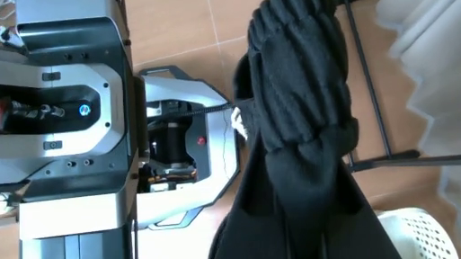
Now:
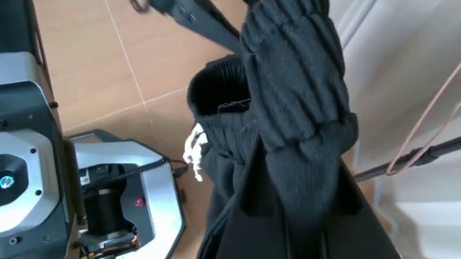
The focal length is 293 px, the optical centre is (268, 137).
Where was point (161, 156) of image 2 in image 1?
[226, 101]
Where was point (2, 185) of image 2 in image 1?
[81, 112]
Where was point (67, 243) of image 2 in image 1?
[127, 173]
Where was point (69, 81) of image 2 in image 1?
[153, 14]
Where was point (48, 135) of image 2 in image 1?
[120, 72]
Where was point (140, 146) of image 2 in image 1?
[208, 87]
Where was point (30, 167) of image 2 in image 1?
[102, 100]
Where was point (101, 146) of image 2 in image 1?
[174, 82]
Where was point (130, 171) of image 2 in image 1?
[196, 110]
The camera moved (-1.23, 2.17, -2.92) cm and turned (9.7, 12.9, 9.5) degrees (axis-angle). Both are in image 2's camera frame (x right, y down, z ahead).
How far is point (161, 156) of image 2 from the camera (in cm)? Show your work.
Match in image 1: (226, 101)
Lens distortion: small
With the camera's turn undone = (226, 101) rotated by (-9.7, -12.9, -9.5) degrees = (154, 164)
Disparity in y = 164 - 156 = 8 px, too small to triangulate
Depth by eye: about 103.5 cm
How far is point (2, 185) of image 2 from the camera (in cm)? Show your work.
Match in image 1: (81, 112)
Lens distortion: too large to triangulate
Depth by eye: about 40.4 cm
